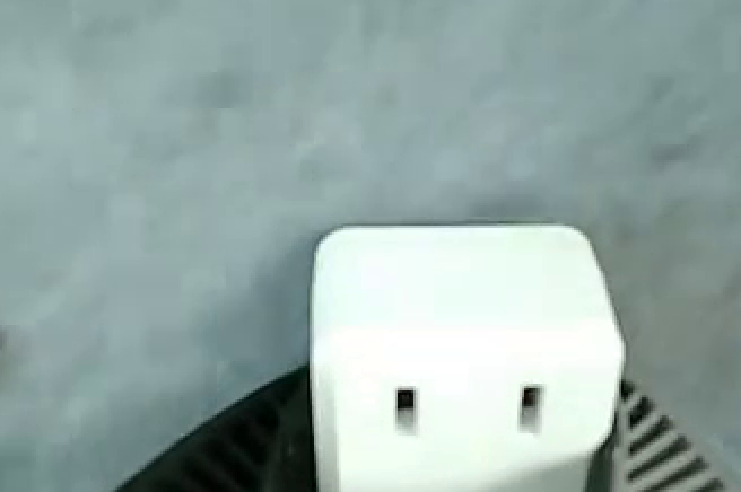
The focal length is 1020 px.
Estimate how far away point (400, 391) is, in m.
0.105
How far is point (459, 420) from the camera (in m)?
0.105
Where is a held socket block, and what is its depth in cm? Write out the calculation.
Pixel: (464, 423)
Edge pixels: (312, 435), (611, 435)
Size in pixels = 611 - 312 = 299 px
Actual size ~ 3.1 cm
Distance from the camera = focal length * actual size / size in pixels = 1020 * 3.1 / 299 = 10.6 cm
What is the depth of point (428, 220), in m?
0.115
